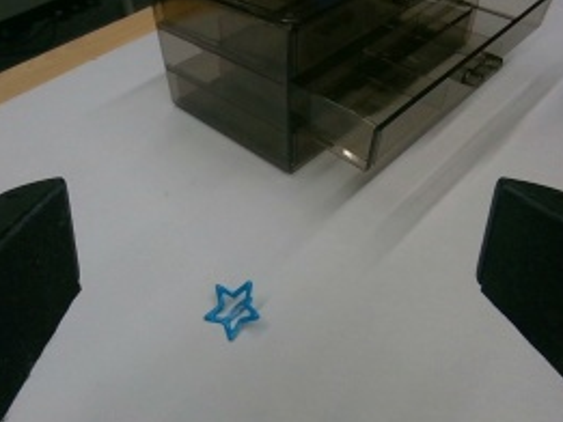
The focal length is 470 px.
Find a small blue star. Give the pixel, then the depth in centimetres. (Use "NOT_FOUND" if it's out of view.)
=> (234, 308), 25.3 cm
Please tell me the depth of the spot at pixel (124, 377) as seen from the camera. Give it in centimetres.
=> 22.6 cm or so.
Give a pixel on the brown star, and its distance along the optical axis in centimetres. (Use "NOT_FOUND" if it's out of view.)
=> NOT_FOUND
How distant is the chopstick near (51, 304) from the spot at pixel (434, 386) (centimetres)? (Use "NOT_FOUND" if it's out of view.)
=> NOT_FOUND
